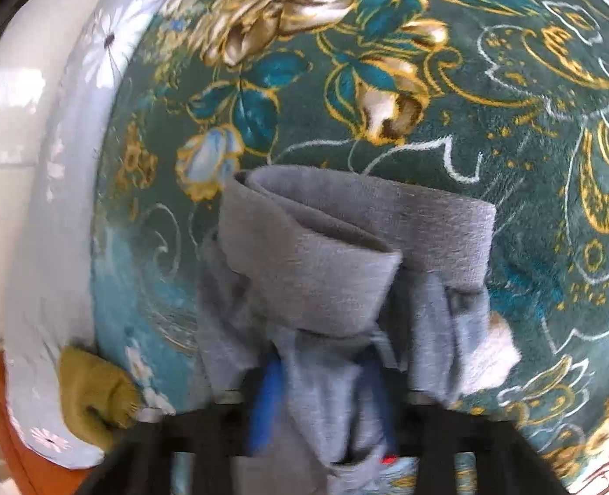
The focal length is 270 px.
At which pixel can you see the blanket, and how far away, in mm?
(534, 187), 103 mm

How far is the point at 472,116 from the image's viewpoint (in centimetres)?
11.5

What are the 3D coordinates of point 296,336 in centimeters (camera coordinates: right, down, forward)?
(-0.4, 4.2, 12.0)

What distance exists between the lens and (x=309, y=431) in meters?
0.104

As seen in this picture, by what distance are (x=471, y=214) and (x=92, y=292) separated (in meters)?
0.555

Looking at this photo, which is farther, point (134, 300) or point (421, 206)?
point (134, 300)

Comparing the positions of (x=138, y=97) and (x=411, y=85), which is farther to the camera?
(x=138, y=97)

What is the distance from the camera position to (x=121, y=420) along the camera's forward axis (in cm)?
32.5

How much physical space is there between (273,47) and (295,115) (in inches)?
2.84

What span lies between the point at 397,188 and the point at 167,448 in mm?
142

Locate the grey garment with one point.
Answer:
(316,253)

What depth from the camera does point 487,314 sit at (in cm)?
11.5

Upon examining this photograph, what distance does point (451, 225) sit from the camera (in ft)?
0.362

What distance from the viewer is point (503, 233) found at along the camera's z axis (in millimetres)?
115

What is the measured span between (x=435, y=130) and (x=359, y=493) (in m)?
0.304

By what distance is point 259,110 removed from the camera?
0.177 m

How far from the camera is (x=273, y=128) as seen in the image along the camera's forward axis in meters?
0.173

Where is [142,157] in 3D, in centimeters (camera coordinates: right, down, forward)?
(-18.5, -10.7, 25.4)
